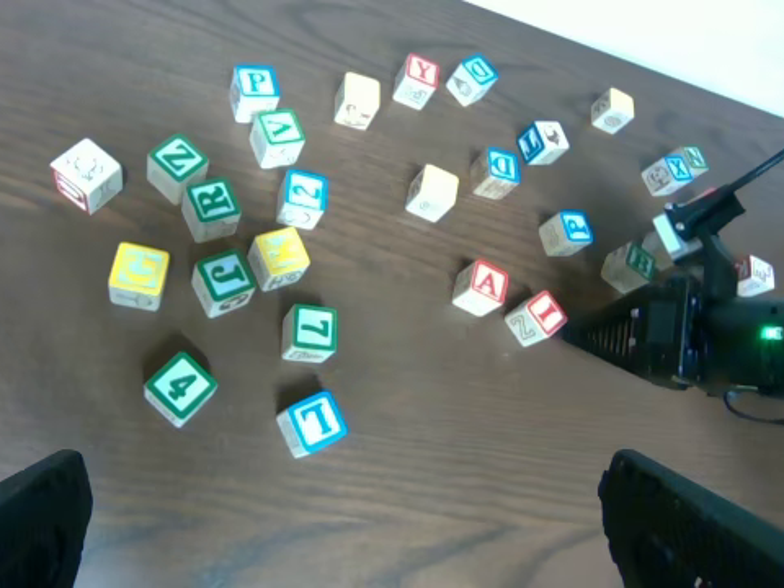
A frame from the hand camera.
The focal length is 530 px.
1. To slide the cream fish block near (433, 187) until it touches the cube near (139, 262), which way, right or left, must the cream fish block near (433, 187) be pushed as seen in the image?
left
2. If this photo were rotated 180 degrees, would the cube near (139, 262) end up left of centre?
no
